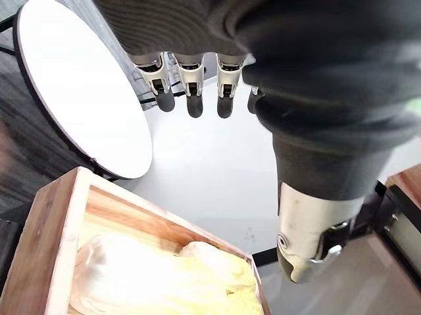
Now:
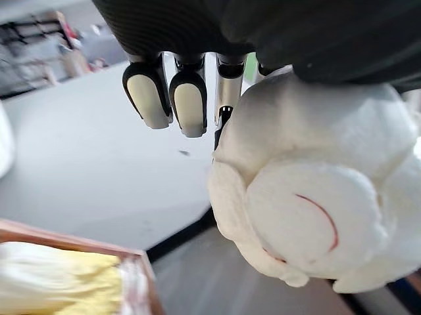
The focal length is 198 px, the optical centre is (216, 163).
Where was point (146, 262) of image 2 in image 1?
[254, 266]
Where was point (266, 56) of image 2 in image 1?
on the gripper
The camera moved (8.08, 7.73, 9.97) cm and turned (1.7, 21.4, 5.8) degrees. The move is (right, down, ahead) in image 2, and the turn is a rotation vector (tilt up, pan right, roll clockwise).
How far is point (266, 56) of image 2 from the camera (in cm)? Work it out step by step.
In image 1: it moves with the camera, so can't triangulate
Depth by eye ≈ 5.7 cm
